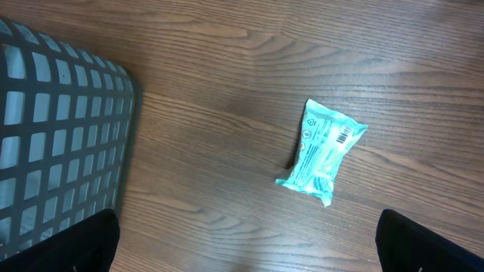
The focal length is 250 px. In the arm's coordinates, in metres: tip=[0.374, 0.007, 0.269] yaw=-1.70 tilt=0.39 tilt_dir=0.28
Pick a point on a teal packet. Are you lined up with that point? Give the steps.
Teal packet: pixel (331, 132)
Where the gripper would land: (272, 142)
Gap right in the picture ≈ 0.078 m
Gap up in the picture ≈ 0.018 m
Picture right, in the arm's axes = (cos(yaw), sin(yaw)) = (cos(-1.70), sin(-1.70)) = (-0.129, -0.992)
Picture up, in the arm's axes = (-sin(yaw), cos(yaw)) = (0.992, -0.129)
Move = gap right · picture right + gap up · picture up = 0.078 · (-0.129, -0.992) + 0.018 · (0.992, -0.129) = (0.008, -0.080) m
Target = tip + move = (0.374, 0.007) + (0.008, -0.080) = (0.382, -0.073) m
Distance to move = √(0.008² + (-0.080)²) = 0.080 m
Lined up (within 0.02 m)? 0.080 ≥ 0.02, so no
